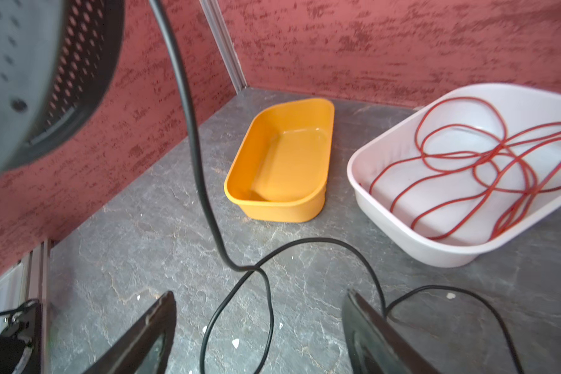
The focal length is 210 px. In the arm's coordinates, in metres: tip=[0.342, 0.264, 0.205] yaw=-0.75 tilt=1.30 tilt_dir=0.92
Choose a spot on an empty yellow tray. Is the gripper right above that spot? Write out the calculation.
Empty yellow tray: pixel (280, 212)
Where the gripper would land: (318, 371)
Gap right in the picture ≈ -0.010 m
Gap up in the picture ≈ 0.160 m
Picture right, in the arm's axes = (cos(yaw), sin(yaw)) = (cos(-0.75), sin(-0.75)) = (0.732, -0.682)
Picture up, in the arm's axes = (-sin(yaw), cos(yaw)) = (0.682, 0.732)
Move = gap right · picture right + gap up · picture up = -0.010 · (0.732, -0.682) + 0.160 · (0.682, 0.732) = (0.102, 0.124) m
New position = tip + move = (0.342, 0.264) + (0.102, 0.124) = (0.444, 0.388) m
Length of the move = √(0.102² + 0.124²) = 0.161 m
Lined up (within 0.02 m)? 0.161 ≥ 0.02, so no
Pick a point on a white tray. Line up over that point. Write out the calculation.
White tray: pixel (415, 248)
Where the gripper would land: (318, 371)
Gap right in the picture ≈ 0.125 m
Gap up in the picture ≈ 0.082 m
Picture right, in the arm's axes = (cos(yaw), sin(yaw)) = (cos(-0.75), sin(-0.75)) = (0.732, -0.682)
Picture up, in the arm's axes = (-sin(yaw), cos(yaw)) = (0.682, 0.732)
Move = gap right · picture right + gap up · picture up = 0.125 · (0.732, -0.682) + 0.082 · (0.682, 0.732) = (0.147, -0.025) m
New position = tip + move = (0.342, 0.264) + (0.147, -0.025) = (0.489, 0.239) m
Length of the move = √(0.147² + (-0.025)²) = 0.149 m
Lined up already (within 0.02 m)? 0.149 ≥ 0.02, so no
